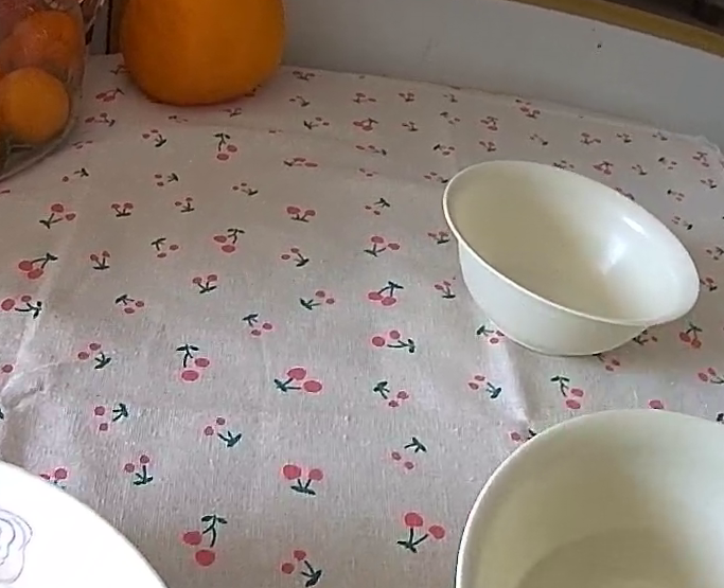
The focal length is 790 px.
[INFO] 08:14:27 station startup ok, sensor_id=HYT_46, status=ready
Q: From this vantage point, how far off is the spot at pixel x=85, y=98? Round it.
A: ~44 cm
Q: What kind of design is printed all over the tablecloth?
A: Small pink cherries with green leaves
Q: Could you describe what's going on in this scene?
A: A table is covered with a pale cloth printed with little cherries. Two white bowls sit toward the right, and part of a white dish with a drawn outline shows at the lower left. At the back are a large round orange object and a clear container of fruit.
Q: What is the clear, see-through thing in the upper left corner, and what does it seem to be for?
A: It is a clear container holding some round, orange-colored fruit.
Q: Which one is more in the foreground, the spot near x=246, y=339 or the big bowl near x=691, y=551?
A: the big bowl
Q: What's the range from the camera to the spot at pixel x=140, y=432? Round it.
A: ~27 cm
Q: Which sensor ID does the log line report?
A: The log line reports the sensor ID HYT_46.
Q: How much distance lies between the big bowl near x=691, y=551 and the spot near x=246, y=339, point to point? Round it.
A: ~19 cm
